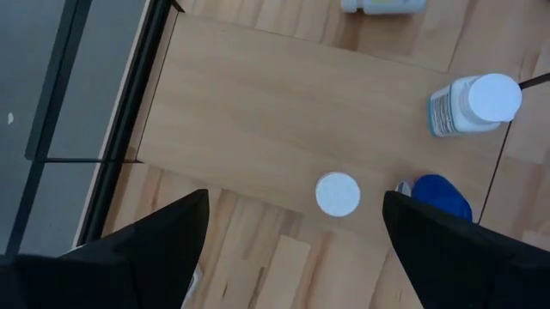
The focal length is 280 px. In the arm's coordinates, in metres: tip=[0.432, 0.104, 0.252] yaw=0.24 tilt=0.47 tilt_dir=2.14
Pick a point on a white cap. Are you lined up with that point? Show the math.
White cap: at (337, 190)
Spot straight below the gripper: (314, 192)
Offset right in the picture ~ 0.019 m
Offset up in the picture ~ 0.003 m
Picture right, in the arm's axes = (cos(yaw), sin(yaw)) = (cos(0.24), sin(0.24)) = (0.971, 0.238)
Picture up, in the arm's axes = (-sin(yaw), cos(yaw)) = (-0.238, 0.971)
Move = offset right * picture right + offset up * picture up = 0.019 * (0.971, 0.238) + 0.003 * (-0.238, 0.971) = (0.018, 0.007) m
Target = tip + move = (0.432, 0.104) + (0.018, 0.007) = (0.450, 0.111) m
Distance to move = sqrt(0.018**2 + 0.007**2) = 0.019 m
Lined up (within 0.02 m)? 0.019 < 0.02, so yes
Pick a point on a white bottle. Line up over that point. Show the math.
White bottle: at (478, 102)
Spot straight below the gripper: (314, 192)
Offset right in the picture ~ 0.132 m
Offset up in the picture ~ 0.072 m
Picture right, in the arm's axes = (cos(yaw), sin(yaw)) = (cos(0.24), sin(0.24)) = (0.971, 0.238)
Picture up, in the arm's axes = (-sin(yaw), cos(yaw)) = (-0.238, 0.971)
Move = offset right * picture right + offset up * picture up = 0.132 * (0.971, 0.238) + 0.072 * (-0.238, 0.971) = (0.111, 0.101) m
Target = tip + move = (0.432, 0.104) + (0.111, 0.101) = (0.543, 0.205) m
Distance to move = sqrt(0.111**2 + 0.101**2) = 0.150 m
Lined up before moving (within 0.02 m)? 0.150 >= 0.02, so no
